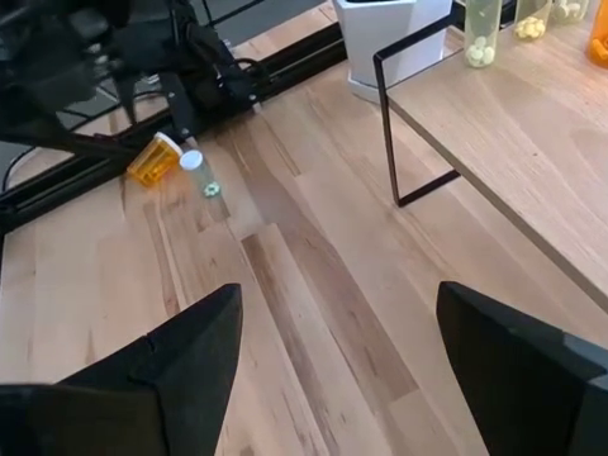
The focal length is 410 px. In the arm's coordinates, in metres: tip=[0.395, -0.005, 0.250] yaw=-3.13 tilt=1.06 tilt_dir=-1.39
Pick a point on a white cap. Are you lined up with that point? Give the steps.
White cap: at (193, 157)
Where the gripper would land if lowered straight down: below the image
Error right in the image ≈ -0.202 m
Error up in the image ≈ 0.308 m
Image right, in the arm's axes = (cos(yaw), sin(yaw)) = (cos(-3.13), sin(-3.13)) = (-1.000, -0.012)
Image up, in the arm's axes = (-sin(yaw), cos(yaw)) = (0.012, -1.000)
Move = error right · image right + error up · image up = -0.202 · (-1.000, -0.012) + 0.308 · (0.012, -1.000) = (0.206, -0.306) m
Target = tip + move = (0.395, -0.005) + (0.206, -0.306) = (0.601, -0.311) m
Distance to move = √(0.206² + (-0.306)²) = 0.369 m
Lined up (within 0.02 m)? 0.369 ≥ 0.02, so no
